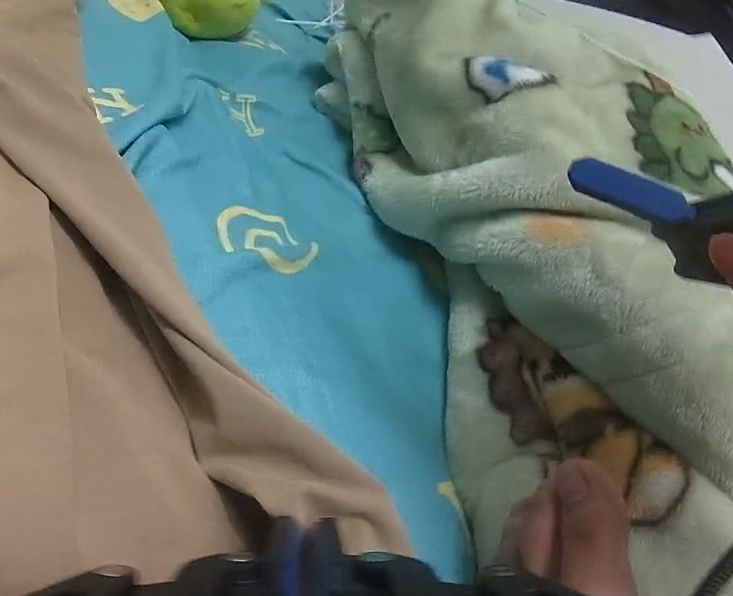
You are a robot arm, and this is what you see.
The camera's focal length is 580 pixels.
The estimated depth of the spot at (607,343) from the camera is 0.334 m.
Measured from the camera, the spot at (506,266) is 0.378 m away.
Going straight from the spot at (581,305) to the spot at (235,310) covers 0.211 m.
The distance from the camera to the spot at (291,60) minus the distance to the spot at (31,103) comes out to 0.359 m.
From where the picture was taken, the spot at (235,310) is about 0.258 m away.
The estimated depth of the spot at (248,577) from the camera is 0.098 m.
